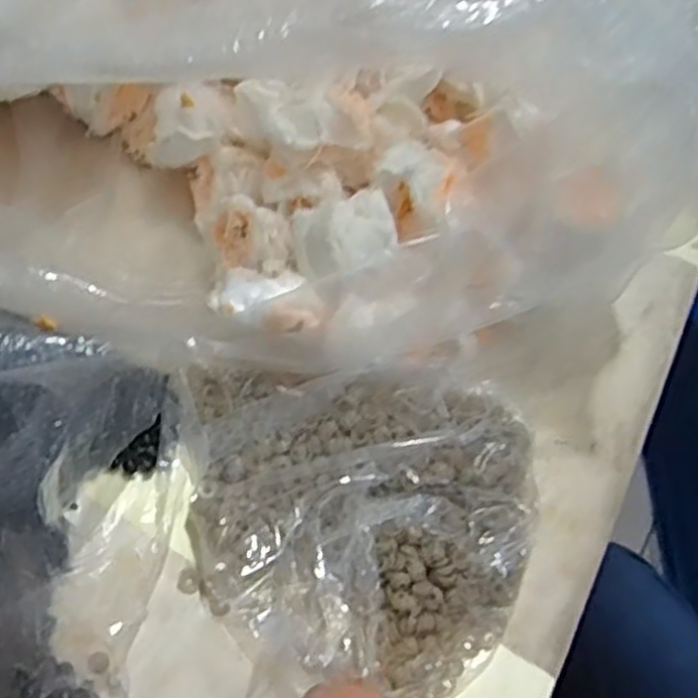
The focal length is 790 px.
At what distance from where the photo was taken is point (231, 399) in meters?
0.386

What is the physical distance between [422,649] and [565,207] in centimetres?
22.1

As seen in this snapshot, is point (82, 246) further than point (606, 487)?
Yes

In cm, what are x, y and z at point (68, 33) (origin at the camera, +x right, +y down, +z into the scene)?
(-14.5, -16.2, 40.2)

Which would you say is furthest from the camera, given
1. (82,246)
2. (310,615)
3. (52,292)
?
(82,246)

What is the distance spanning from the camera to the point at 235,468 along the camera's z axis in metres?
0.370

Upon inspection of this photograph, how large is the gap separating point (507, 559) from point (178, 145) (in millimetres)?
287

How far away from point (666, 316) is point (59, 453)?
1.142 ft

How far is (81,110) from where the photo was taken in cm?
49.3

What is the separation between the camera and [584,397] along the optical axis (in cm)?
43.6

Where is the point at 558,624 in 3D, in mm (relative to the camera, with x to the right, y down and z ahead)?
(94, 126, 360)

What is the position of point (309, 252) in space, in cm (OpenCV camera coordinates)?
(-2.0, -4.8, 39.4)

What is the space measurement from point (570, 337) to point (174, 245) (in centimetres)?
22.9

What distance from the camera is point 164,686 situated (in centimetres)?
31.9

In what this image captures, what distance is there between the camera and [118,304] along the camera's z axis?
0.382m

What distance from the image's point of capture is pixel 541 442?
41.3 centimetres

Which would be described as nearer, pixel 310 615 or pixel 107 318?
pixel 310 615

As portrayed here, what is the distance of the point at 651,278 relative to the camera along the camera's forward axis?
504 mm

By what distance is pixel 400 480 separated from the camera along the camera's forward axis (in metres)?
0.370

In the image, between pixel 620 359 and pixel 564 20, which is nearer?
pixel 564 20

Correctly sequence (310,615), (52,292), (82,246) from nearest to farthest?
(310,615)
(52,292)
(82,246)

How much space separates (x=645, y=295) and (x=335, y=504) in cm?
24.8

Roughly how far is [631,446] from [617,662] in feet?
0.707
